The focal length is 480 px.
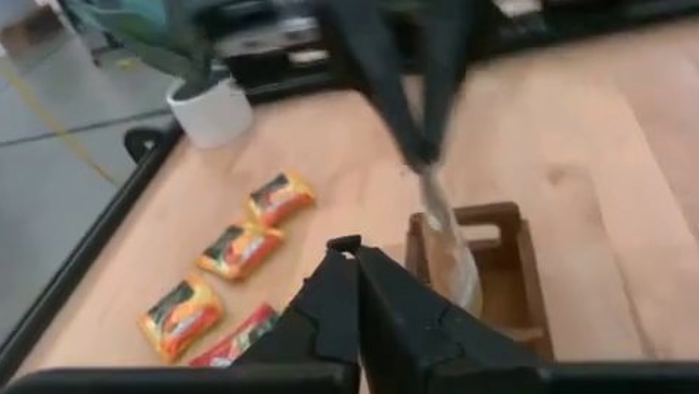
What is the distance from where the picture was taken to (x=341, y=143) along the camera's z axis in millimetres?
530

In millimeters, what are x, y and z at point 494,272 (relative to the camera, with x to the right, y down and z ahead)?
(98, 51, 339)

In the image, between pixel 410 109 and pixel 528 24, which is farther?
pixel 528 24

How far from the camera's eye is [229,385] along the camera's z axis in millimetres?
35

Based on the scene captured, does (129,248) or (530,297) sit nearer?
(530,297)

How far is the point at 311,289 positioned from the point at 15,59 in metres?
6.483

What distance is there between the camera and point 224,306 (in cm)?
39.8

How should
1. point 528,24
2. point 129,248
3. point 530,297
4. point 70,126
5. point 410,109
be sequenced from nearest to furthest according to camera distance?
1. point 410,109
2. point 530,297
3. point 129,248
4. point 528,24
5. point 70,126

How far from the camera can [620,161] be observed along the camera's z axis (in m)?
0.396

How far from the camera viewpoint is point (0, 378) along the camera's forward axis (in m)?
0.399

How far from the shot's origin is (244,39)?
0.695ft

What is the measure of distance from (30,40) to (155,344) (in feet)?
20.459

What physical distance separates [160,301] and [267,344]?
40.0 cm

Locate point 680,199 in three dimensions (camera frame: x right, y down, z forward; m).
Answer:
(0.230, 0.001, 0.354)

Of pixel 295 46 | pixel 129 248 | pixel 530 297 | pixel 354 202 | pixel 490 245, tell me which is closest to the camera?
pixel 295 46

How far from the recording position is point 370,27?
0.598 ft

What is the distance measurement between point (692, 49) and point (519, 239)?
0.321 m

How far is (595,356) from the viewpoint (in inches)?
11.39

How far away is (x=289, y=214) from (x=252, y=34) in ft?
0.882

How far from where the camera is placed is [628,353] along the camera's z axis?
11.22 inches

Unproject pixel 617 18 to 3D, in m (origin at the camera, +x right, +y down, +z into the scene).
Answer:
(0.284, -0.191, 0.526)

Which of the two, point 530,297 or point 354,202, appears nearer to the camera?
point 530,297

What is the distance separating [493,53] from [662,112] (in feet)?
0.657
